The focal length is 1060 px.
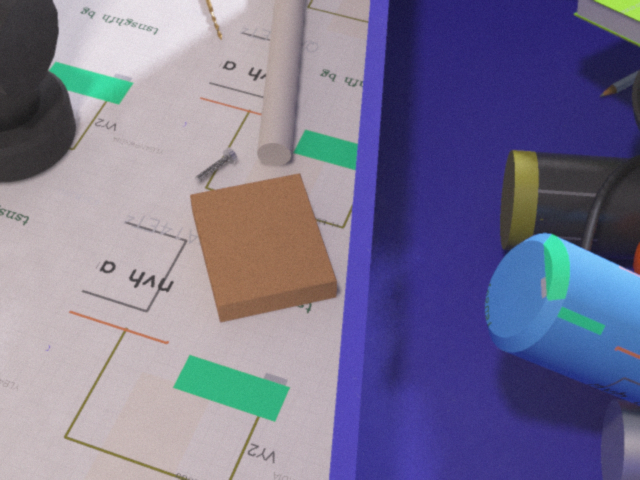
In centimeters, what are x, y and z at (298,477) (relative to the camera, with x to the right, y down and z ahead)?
(-1.3, 14.1, 63.3)

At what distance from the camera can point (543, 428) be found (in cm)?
65.1

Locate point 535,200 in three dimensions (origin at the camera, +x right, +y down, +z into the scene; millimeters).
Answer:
(139, -25, 684)

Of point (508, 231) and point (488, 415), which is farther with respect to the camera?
point (508, 231)

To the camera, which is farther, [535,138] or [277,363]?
[535,138]

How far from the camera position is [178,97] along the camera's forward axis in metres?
0.827

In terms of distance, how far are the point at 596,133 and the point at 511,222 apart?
0.159 m

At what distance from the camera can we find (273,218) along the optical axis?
72.7cm

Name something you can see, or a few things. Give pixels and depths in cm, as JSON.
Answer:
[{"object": "bolt", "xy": [226, 158], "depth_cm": 77.8}]

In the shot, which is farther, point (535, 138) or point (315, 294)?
point (535, 138)

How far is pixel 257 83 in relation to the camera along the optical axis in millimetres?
837

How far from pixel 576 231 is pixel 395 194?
0.453 ft

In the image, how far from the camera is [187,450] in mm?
643

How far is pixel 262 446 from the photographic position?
0.645 m

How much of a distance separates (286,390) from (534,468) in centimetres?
15.9

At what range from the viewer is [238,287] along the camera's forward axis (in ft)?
2.270

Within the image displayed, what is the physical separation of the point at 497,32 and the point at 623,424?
0.392m

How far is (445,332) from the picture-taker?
0.693 meters
